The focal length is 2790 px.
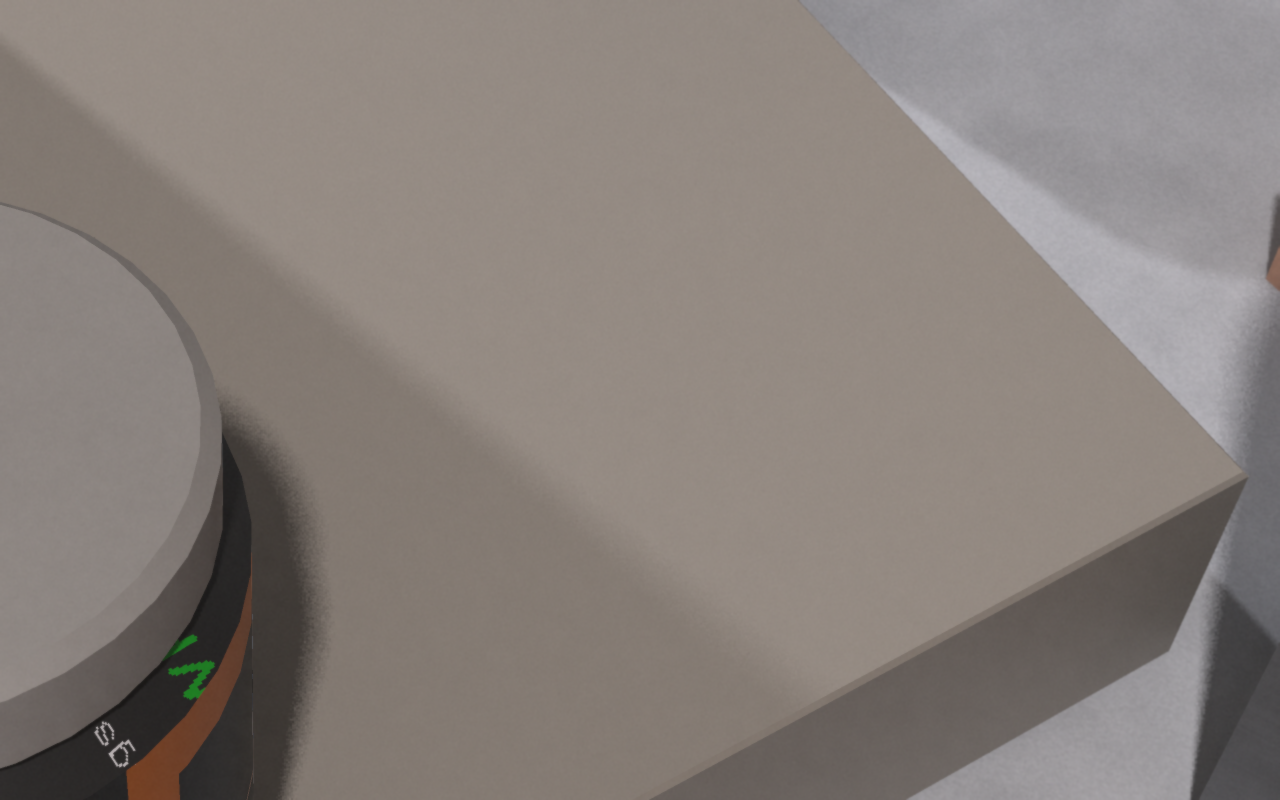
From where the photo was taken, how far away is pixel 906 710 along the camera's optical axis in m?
0.402

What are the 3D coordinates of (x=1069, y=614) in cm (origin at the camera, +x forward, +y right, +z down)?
(41.3, 6.4, 3.2)

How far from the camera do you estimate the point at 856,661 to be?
1.267ft

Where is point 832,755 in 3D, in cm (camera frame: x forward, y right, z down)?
(39.8, 2.7, 5.1)

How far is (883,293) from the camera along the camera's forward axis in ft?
1.408

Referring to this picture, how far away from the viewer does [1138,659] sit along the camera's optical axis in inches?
17.56

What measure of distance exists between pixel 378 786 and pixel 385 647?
0.022 meters

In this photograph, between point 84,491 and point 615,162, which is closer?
point 84,491

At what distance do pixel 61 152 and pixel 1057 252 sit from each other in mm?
182

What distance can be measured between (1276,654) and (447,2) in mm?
171

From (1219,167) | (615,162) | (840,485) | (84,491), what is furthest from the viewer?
(1219,167)

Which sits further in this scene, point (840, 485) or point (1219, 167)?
point (1219, 167)

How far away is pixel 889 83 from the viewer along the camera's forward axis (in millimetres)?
528

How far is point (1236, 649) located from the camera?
1.492ft

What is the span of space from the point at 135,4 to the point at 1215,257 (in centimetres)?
19.9

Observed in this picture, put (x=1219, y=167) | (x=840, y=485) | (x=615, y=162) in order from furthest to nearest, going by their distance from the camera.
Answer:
(x=1219, y=167)
(x=615, y=162)
(x=840, y=485)

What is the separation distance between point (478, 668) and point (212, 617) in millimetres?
104

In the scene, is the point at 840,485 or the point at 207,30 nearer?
the point at 840,485

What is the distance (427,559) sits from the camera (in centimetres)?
38.9

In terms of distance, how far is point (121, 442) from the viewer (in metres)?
0.269

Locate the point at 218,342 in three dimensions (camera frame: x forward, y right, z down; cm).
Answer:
(41.0, -6.2, -0.8)

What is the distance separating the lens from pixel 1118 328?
0.496m

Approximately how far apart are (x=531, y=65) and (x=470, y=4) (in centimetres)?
1.7
